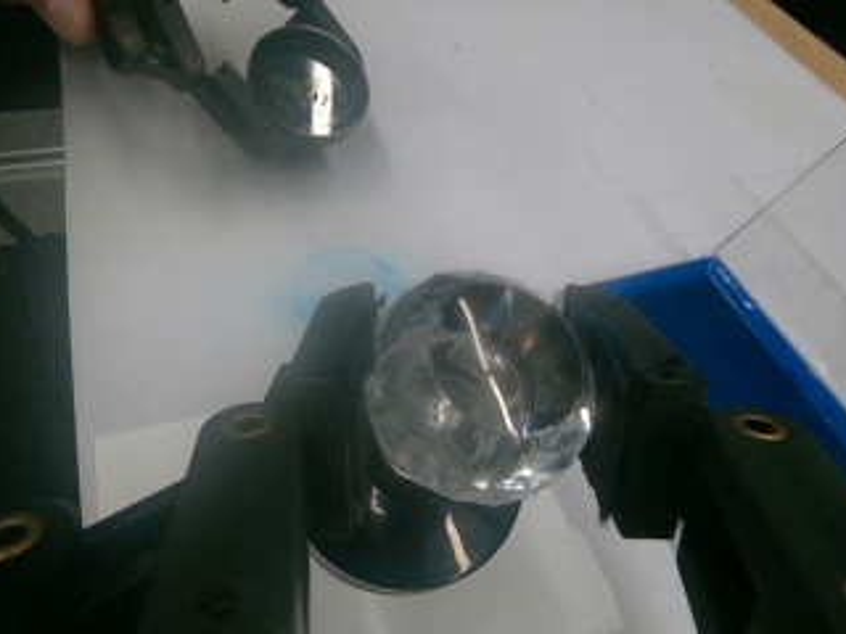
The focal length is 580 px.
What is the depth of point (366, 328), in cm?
9.3
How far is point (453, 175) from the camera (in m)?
0.29
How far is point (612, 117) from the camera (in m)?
0.35
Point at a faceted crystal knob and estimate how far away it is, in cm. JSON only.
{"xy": [479, 389], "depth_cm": 8.7}
